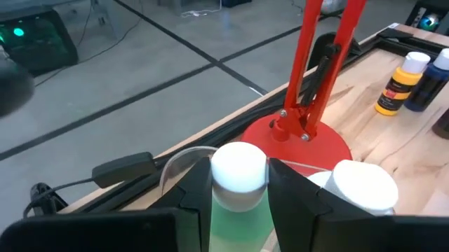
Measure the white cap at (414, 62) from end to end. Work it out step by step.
Physical span ≈ 3.0 cm
Endpoints: (410, 72), (420, 52)
Span in pixels = √((420 - 410)² + (72 - 52)²) = 22 px
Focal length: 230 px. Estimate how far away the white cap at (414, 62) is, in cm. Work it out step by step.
Distance from the camera = focal length × physical span / span in pixels = 230 × 3.0 / 22 = 31.4 cm
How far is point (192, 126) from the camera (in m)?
1.592
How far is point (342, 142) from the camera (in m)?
0.303
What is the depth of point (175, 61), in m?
2.248
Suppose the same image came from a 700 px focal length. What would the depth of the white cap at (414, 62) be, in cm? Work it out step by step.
Distance from the camera = focal length × physical span / span in pixels = 700 × 3.0 / 22 = 95.5 cm
